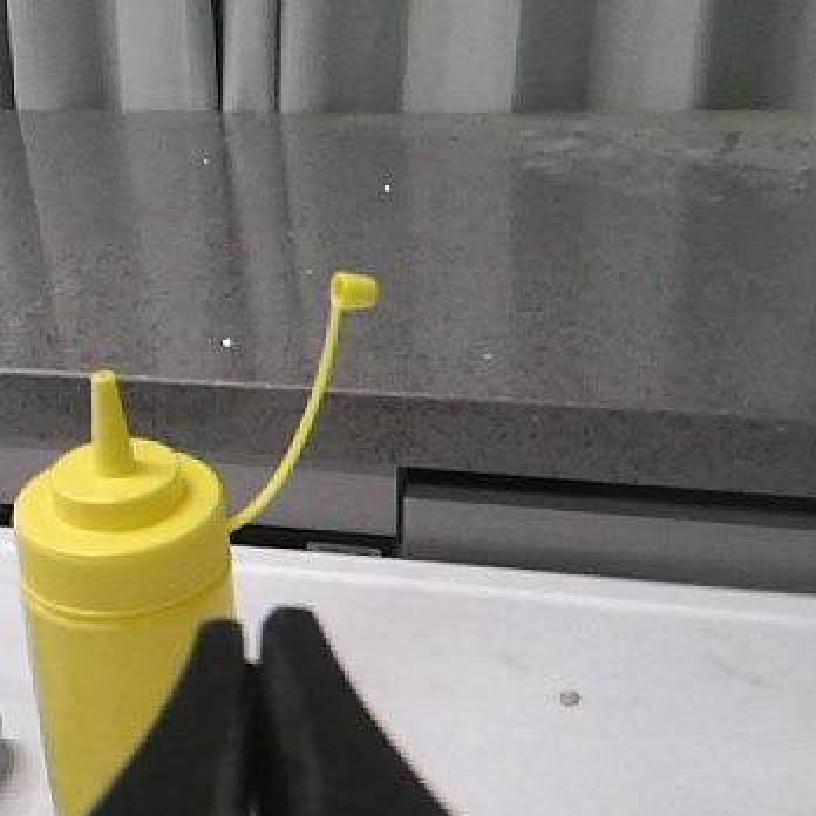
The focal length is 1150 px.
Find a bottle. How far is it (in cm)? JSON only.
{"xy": [125, 528], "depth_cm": 32.3}
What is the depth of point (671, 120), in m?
1.01
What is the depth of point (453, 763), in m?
0.46
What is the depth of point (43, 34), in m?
1.16
